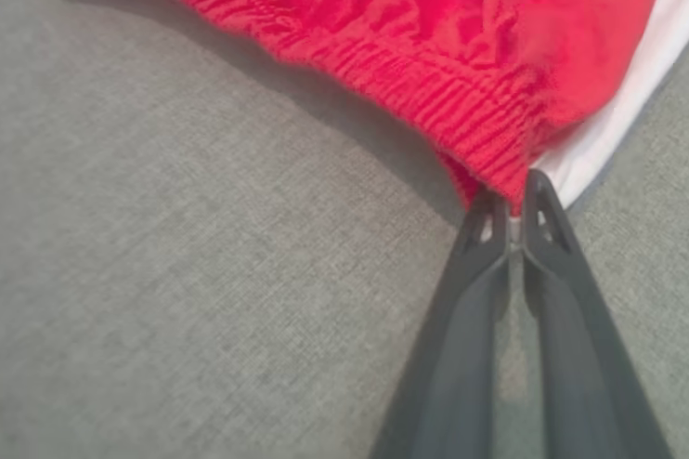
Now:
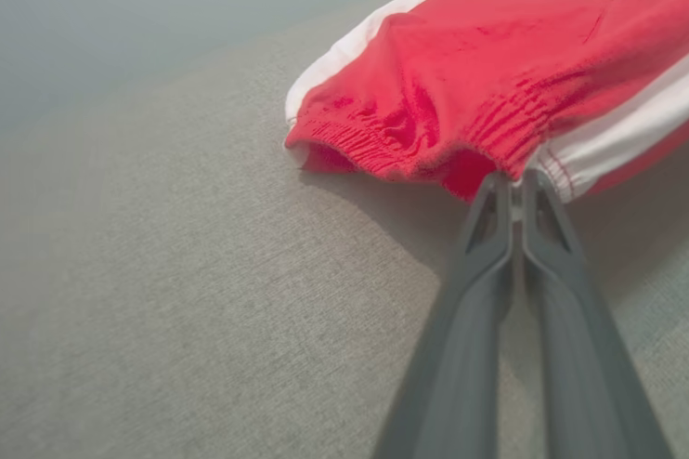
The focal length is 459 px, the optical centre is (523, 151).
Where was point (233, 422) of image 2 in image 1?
out of view
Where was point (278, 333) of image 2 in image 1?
[182, 382]
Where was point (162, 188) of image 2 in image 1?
out of view
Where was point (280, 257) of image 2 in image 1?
[147, 243]
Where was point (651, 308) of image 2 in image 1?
out of view
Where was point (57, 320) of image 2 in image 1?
out of view
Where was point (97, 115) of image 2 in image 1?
out of view
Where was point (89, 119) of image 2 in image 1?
out of view
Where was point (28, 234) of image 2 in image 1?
out of view
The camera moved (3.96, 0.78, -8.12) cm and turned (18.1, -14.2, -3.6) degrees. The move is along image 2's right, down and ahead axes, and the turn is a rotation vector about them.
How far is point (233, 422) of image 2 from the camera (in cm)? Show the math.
Same point in image 1: out of view, so can't triangulate
Estimated depth: about 15.4 cm
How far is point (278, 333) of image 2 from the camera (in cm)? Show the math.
Same point in image 1: (182, 382)
Lens distortion: too large to triangulate
Estimated depth: about 17.6 cm
